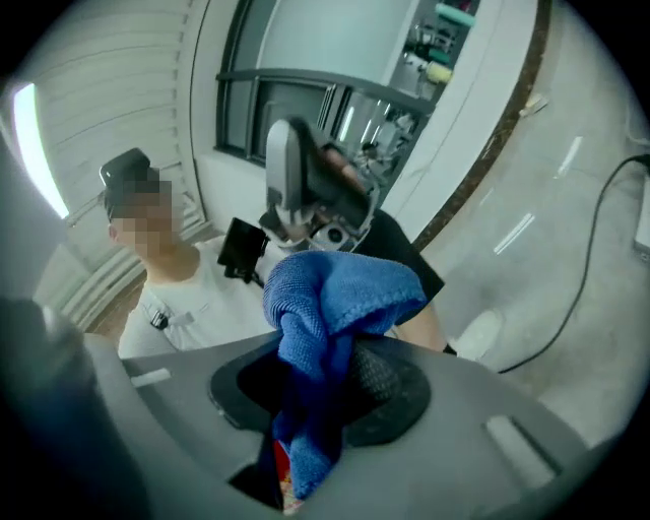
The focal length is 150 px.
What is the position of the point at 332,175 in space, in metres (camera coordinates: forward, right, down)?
(0.126, 0.009, -0.072)

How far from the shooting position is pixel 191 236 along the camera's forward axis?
1930mm

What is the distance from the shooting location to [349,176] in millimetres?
134

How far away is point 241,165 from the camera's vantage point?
1.351 m

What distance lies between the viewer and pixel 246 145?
1.334 m

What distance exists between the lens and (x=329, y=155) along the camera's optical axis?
127mm

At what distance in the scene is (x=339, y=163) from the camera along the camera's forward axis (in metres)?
0.130

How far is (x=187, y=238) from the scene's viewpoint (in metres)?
1.877

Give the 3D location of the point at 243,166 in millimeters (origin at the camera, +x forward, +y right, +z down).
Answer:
(1342, -812, -927)

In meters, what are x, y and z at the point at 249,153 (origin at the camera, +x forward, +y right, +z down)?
(1.368, -0.778, -1.092)

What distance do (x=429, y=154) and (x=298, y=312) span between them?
3.234 ft

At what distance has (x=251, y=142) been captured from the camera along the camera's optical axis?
51.73 inches

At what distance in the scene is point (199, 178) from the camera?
1636 millimetres
